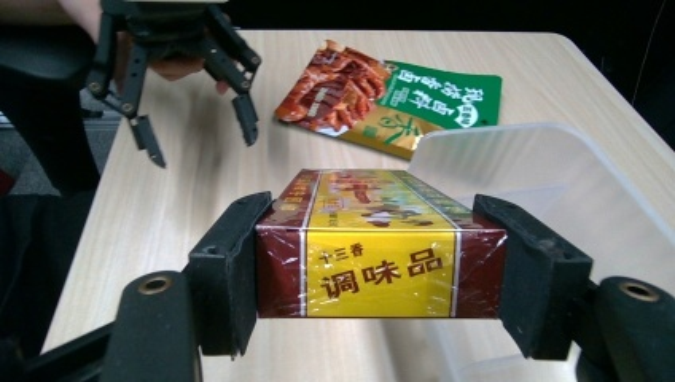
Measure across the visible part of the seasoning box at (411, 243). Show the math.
Real span ≈ 5.4 cm
Opposite edges: (257, 243), (503, 243)
Apparent span = 503 - 257 = 246 px
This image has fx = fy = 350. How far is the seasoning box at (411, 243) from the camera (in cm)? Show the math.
Depth = focal length * real span / apparent span = 350 * 5.4 / 246 = 7.7 cm
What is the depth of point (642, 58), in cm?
112.5
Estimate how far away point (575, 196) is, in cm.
26.1
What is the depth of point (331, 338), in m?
0.245
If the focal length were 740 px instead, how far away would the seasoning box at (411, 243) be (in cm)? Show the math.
Depth = focal length * real span / apparent span = 740 * 5.4 / 246 = 16.2 cm
